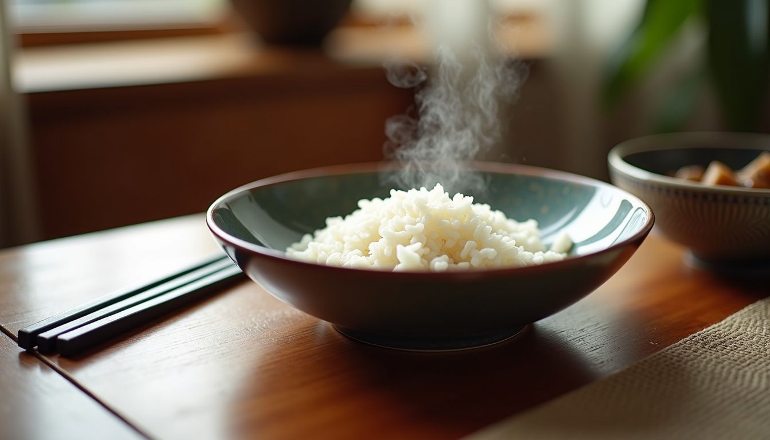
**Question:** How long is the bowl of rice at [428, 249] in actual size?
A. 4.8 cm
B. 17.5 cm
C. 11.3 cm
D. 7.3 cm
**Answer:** B.

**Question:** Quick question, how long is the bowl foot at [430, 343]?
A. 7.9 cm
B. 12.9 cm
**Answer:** A.

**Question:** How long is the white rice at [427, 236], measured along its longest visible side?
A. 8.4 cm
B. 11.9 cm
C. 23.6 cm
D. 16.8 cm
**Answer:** B.

